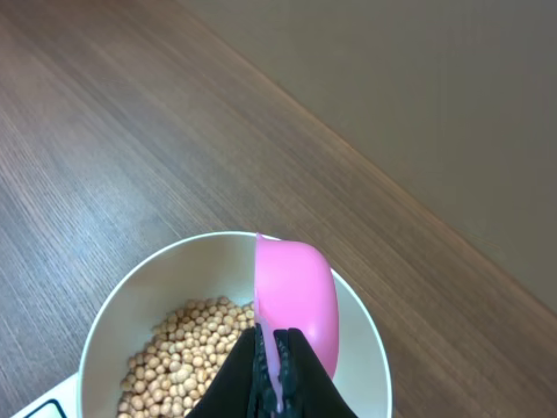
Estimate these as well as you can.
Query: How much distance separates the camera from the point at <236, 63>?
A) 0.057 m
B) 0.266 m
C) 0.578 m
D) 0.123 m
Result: C
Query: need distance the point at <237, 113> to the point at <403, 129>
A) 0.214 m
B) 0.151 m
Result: A
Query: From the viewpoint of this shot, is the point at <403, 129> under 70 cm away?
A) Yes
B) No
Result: A
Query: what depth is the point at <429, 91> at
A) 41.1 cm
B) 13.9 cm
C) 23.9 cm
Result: A
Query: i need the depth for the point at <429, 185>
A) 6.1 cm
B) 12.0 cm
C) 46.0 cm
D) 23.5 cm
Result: C
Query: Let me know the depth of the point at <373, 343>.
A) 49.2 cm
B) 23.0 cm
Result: B
